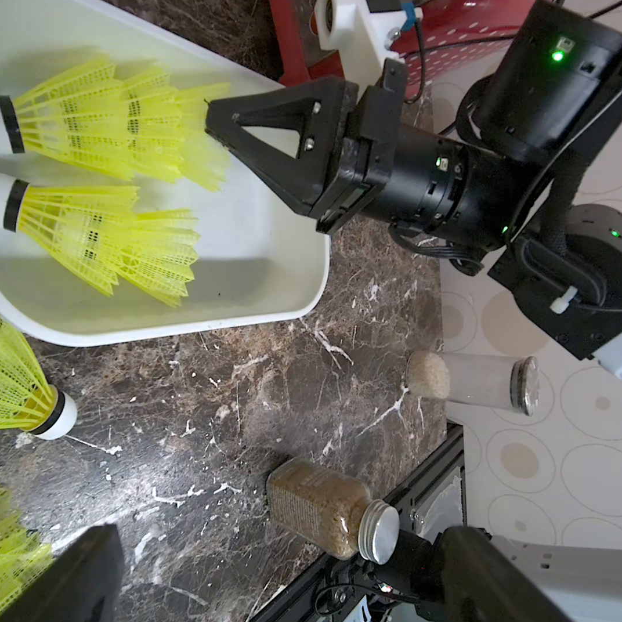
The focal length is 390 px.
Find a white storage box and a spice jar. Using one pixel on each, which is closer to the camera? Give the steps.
White storage box: at (25, 26), depth: about 18.9 cm
Spice jar: at (322, 505), depth: about 32.3 cm
Comparison: 18.9 < 32.3
Answer: white storage box
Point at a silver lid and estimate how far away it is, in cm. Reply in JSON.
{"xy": [380, 515], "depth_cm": 30.6}
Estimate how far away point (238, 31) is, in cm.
34.3
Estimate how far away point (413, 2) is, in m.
0.277
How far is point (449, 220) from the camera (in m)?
0.244
